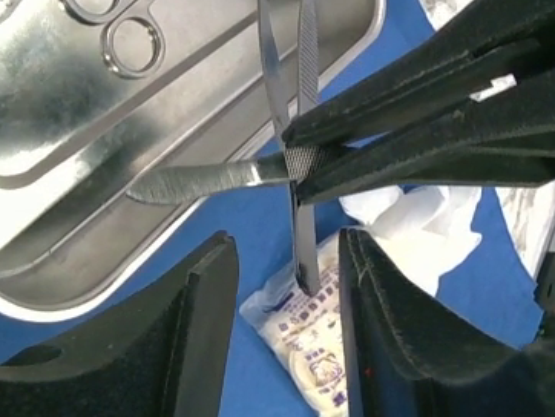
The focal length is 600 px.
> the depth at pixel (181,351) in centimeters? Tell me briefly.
Depth: 9.1 cm.
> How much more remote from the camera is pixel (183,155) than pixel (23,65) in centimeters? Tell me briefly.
My estimate is 4.6 cm.
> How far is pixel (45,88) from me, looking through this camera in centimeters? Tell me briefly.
Pixel (45,88) sits about 22.4 cm away.
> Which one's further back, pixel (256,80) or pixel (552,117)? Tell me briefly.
It would be pixel (256,80).
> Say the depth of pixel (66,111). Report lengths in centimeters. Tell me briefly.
Somewhere near 23.0 cm.
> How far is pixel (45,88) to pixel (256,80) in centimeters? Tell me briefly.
Just about 10.8 cm.
